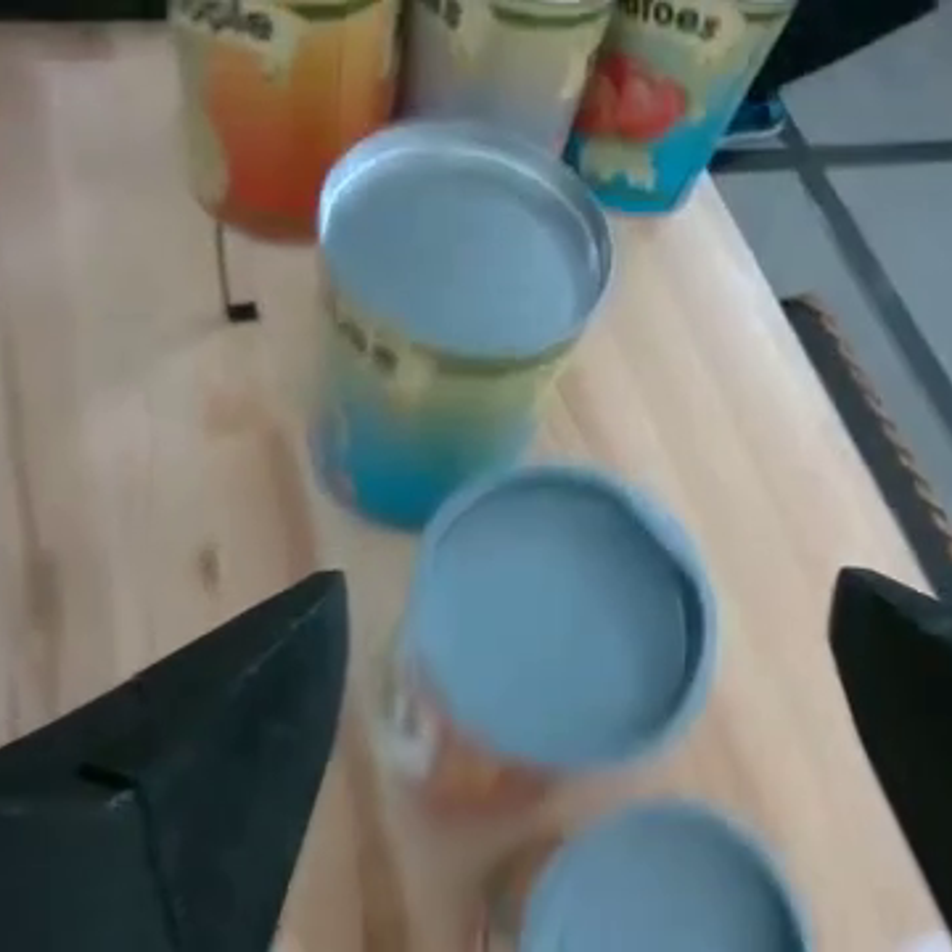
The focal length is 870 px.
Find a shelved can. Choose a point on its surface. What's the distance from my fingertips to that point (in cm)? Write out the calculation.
Where the fingertips would meet: at (616, 623), depth: about 10.9 cm
Shelved can: at (286, 62), depth: about 23.5 cm
Ahead = object depth - fingertip depth = 23.5 - 10.9 = 12.6 cm
Right of the fingertips: about -7.8 cm
Down from the fingertips: about -13.1 cm
Distance = sqrt(ahead^2 + right^2 + down^2) = sqrt(12.6^2 + (-7.8)^2 + (-13.1)^2) = 19.8 cm
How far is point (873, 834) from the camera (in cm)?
25.3
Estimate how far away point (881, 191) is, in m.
1.895
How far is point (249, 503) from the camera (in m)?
0.407
